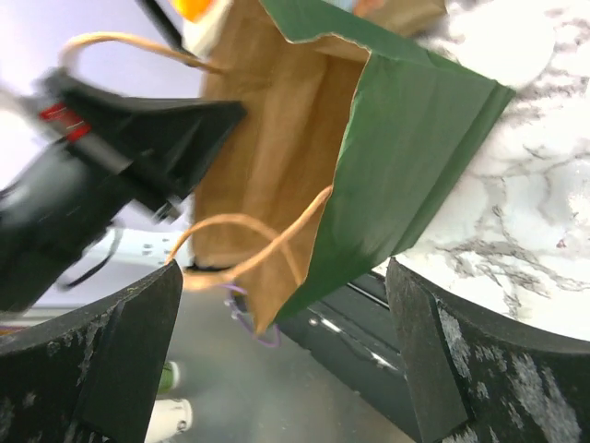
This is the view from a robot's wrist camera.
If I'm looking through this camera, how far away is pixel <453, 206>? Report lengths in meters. about 0.434 m
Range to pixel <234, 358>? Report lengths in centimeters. about 67.7 cm
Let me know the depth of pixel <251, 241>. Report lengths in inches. about 12.3 in
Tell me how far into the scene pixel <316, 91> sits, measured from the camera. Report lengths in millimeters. about 298 mm
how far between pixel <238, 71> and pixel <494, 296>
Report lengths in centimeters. about 34.2 cm
